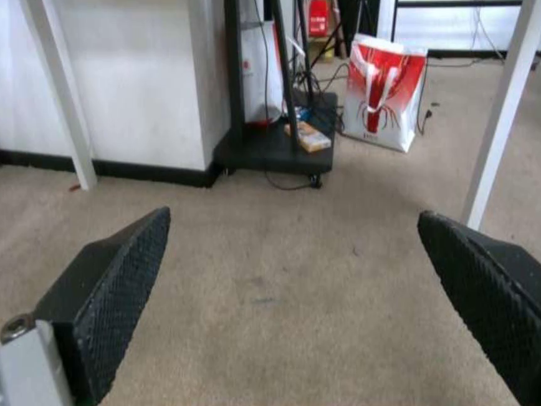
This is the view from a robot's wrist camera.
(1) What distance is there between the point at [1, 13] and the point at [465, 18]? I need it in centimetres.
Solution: 287.1 cm
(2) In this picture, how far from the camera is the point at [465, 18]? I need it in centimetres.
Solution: 239.1 cm
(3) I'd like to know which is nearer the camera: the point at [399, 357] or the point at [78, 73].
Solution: the point at [399, 357]
